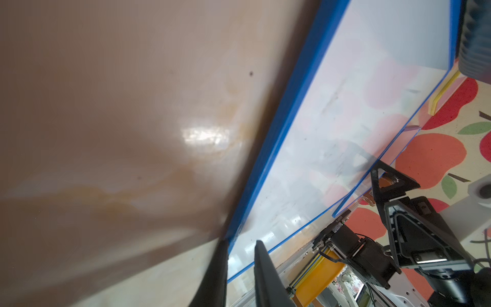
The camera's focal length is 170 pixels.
Suppose a toy car drives from the blue-rimmed whiteboard @ <377, 55> straight to the photo's left side. Does it have to cross the middle of the photo?
yes
Where should a robot be, right or left of the blue-rimmed whiteboard @ <377, 55>, to push it away from the side edge of the picture it's nearest?
right
